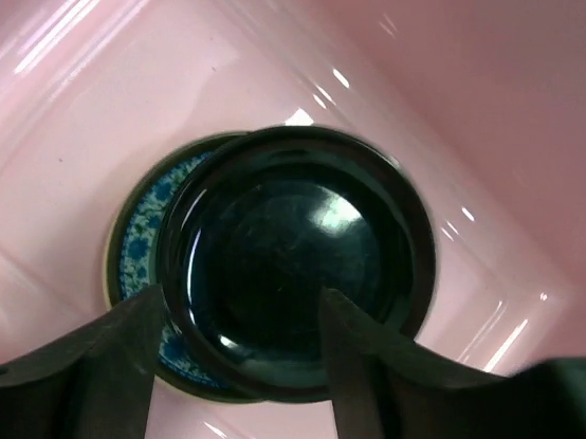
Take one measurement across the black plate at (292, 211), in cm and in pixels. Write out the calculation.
Real span ~ 13.1 cm
Edges: (184, 335), (406, 180)
Span in the image = sqrt((406 - 184)**2 + (335 - 180)**2) = 271 px
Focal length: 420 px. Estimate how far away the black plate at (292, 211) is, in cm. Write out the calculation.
Distance from the camera = focal length * real span / span in the image = 420 * 13.1 / 271 = 20.3 cm
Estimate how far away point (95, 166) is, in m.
0.236
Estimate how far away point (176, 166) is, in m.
0.226
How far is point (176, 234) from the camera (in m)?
0.193
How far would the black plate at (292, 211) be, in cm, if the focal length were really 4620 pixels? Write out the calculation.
Distance from the camera = focal length * real span / span in the image = 4620 * 13.1 / 271 = 223.3 cm
